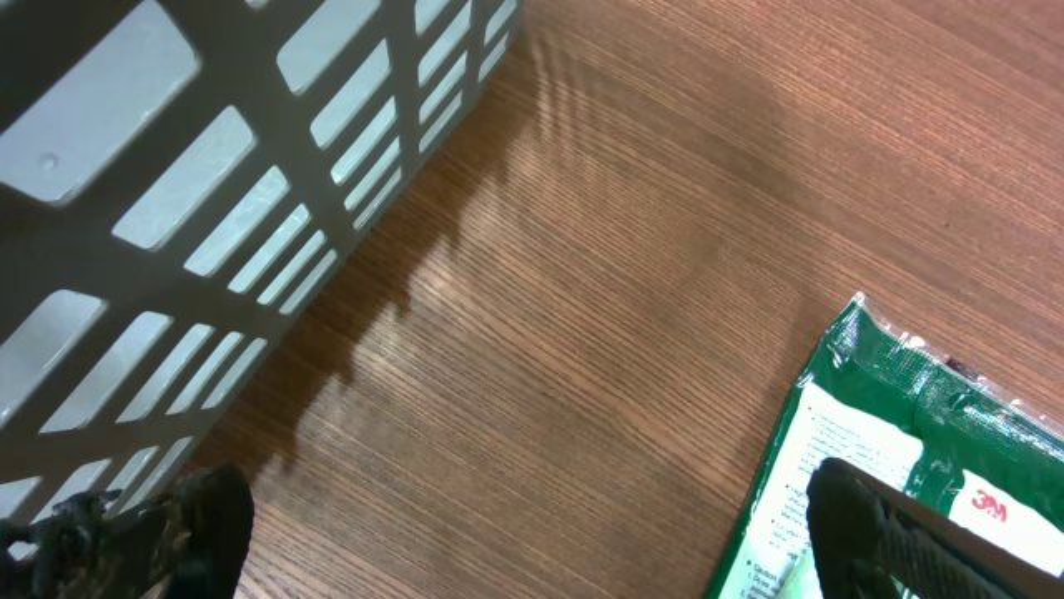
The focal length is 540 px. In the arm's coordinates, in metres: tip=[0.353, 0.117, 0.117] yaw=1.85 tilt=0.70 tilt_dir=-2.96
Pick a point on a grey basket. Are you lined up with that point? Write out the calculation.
Grey basket: pixel (157, 248)
Going straight down, the gripper lands at: (503, 458)
Gap right in the picture ≈ -0.061 m
Gap up in the picture ≈ 0.037 m
Picture right, in the arm's axes = (cos(yaw), sin(yaw)) = (cos(1.85), sin(1.85)) = (-0.276, 0.961)
Picture up, in the arm's axes = (-sin(yaw), cos(yaw)) = (-0.961, -0.276)
Move = gap right × picture right + gap up × picture up = -0.061 × (-0.276, 0.961) + 0.037 × (-0.961, -0.276) = (-0.019, -0.069) m
New position = tip + move = (0.353, 0.117) + (-0.019, -0.069) = (0.334, 0.048) m
Distance to move = √((-0.019)² + (-0.069)²) = 0.072 m
Lined up (within 0.02 m)? 0.072 ≥ 0.02, so no
